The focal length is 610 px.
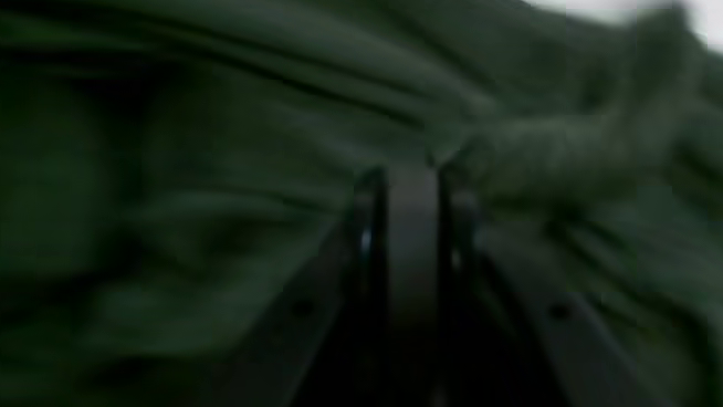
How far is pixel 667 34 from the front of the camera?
14.1 cm

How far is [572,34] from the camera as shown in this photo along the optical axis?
0.476ft

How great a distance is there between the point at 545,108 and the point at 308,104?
0.190 ft

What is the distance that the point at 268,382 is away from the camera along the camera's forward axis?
6.9 cm

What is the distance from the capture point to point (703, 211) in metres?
0.136

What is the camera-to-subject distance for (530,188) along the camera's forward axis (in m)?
0.136

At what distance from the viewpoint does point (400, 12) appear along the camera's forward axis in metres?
0.156

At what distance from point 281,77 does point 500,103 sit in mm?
55

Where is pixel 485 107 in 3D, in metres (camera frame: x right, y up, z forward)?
(0.031, 0.023, 0.148)

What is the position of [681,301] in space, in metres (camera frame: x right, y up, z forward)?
(0.073, -0.022, 0.129)

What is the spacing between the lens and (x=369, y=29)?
0.157 m

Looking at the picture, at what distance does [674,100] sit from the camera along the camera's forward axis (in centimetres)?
13.6

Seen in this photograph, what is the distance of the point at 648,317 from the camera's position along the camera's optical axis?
129mm

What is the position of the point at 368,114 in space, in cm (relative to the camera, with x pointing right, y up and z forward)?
(0.2, 2.2, 15.3)
